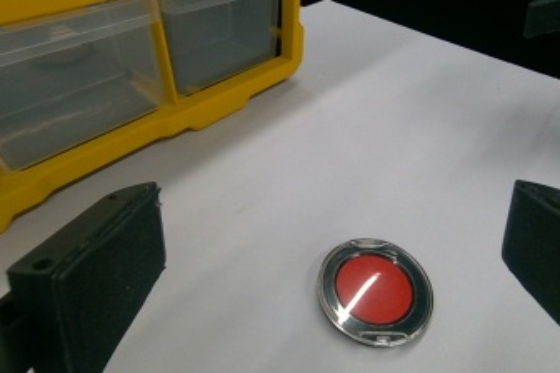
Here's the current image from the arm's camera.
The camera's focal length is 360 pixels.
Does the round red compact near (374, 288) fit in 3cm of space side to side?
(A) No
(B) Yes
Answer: A
